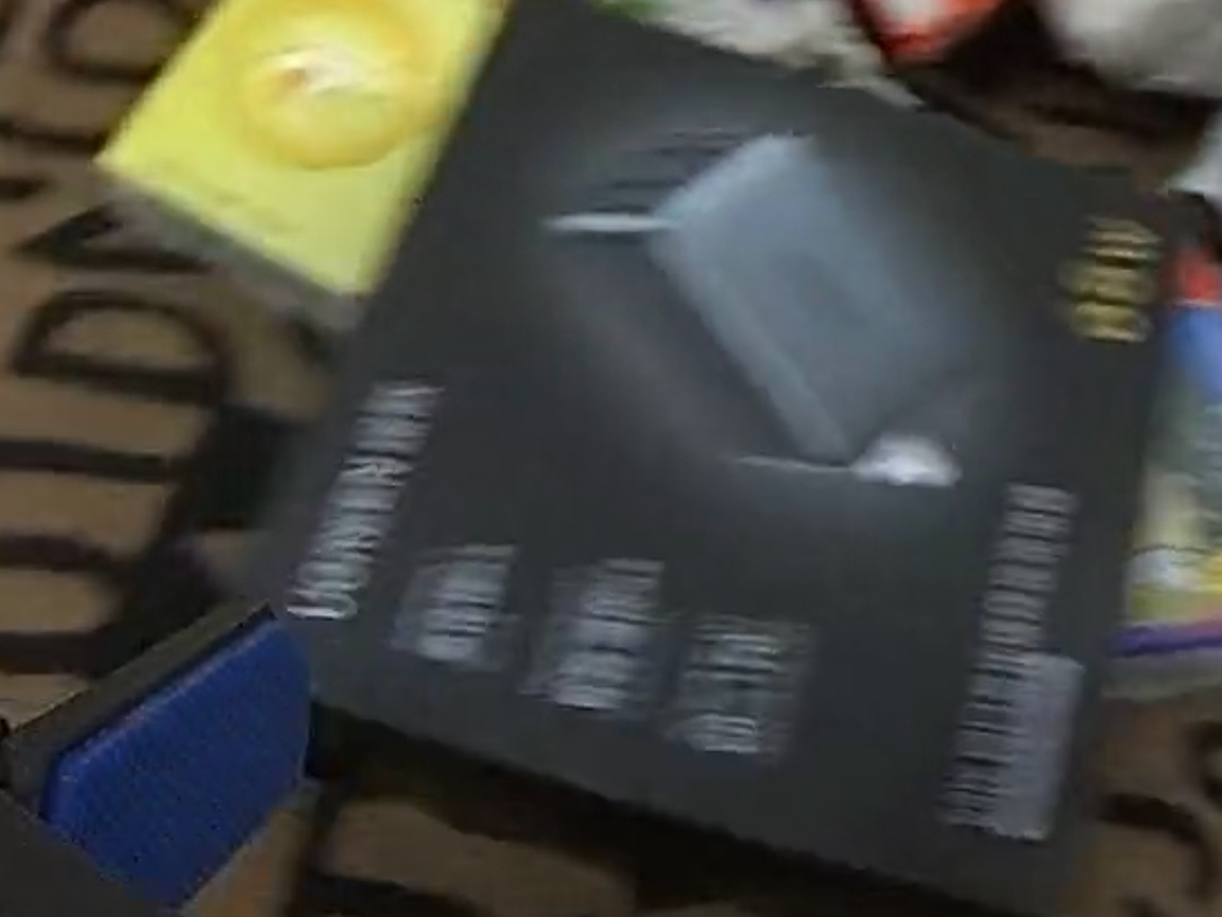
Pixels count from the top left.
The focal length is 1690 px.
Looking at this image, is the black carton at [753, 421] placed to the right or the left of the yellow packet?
Right.
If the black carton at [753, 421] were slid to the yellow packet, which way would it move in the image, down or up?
Up.
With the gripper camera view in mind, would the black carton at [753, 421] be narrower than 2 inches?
No.
